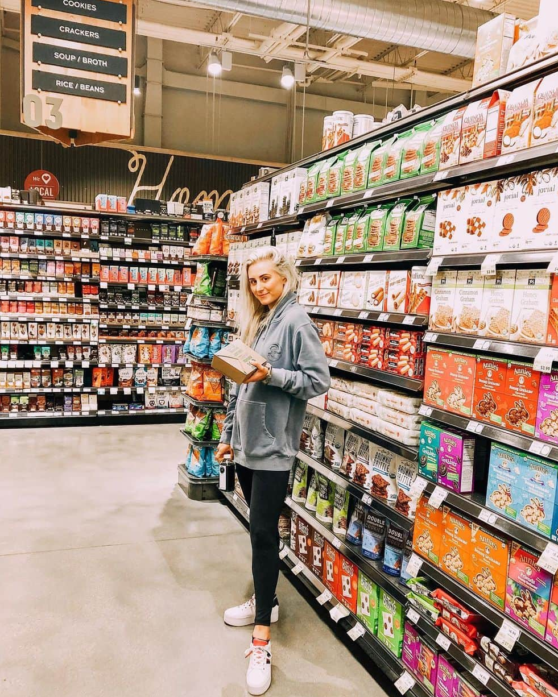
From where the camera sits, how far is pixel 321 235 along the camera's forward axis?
333cm

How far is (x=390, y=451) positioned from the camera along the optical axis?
2.73 meters

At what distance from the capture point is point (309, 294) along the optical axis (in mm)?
3503

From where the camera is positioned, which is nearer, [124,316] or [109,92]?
[109,92]

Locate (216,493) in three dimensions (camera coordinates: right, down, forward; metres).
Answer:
(-0.53, 1.24, 4.86)

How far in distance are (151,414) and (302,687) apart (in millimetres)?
5443

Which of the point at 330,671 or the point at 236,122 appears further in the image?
the point at 236,122

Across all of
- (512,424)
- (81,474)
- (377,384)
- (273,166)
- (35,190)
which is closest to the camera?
(512,424)

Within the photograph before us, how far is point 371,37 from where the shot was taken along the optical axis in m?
6.61

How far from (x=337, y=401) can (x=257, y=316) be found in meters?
0.75

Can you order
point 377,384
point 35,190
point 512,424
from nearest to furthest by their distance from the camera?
1. point 512,424
2. point 377,384
3. point 35,190

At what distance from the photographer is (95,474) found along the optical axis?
5364 mm

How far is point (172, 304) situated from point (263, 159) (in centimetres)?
533

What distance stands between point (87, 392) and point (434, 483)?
233 inches

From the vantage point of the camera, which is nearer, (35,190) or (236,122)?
(35,190)

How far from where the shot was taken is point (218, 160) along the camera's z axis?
34.2 feet

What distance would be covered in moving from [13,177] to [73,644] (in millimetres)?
8502

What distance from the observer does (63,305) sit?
7.24m

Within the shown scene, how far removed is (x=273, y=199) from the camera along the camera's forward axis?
158 inches

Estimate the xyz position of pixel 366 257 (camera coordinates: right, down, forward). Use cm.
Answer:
(43, -45, 283)

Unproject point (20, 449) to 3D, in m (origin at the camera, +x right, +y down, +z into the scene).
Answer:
(-2.76, 1.08, 6.10)

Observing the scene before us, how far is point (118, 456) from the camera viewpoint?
598 centimetres

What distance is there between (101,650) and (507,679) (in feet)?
6.09
